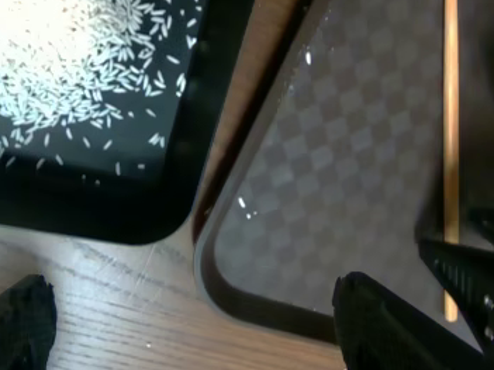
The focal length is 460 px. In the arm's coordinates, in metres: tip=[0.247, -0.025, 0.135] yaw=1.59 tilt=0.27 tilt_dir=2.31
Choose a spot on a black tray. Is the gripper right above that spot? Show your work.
Black tray: at (133, 208)
Going straight down, the gripper lands at: (130, 127)
Error right in the picture ~ -0.001 m
Error up in the picture ~ -0.041 m
Picture right, in the arm's axes = (cos(yaw), sin(yaw)) = (cos(1.59), sin(1.59)) = (-0.019, 1.000)
Picture up, in the arm's axes = (-sin(yaw), cos(yaw)) = (-1.000, -0.019)
Move = error right * picture right + error up * picture up = -0.001 * (-0.019, 1.000) + (-0.041) * (-1.000, -0.019) = (0.041, 0.000) m
New position = tip + move = (0.247, -0.025) + (0.041, 0.000) = (0.288, -0.025) m
Distance to move = sqrt(0.041**2 + 0.000**2) = 0.041 m
Lined up (within 0.02 m)? 0.041 >= 0.02, so no
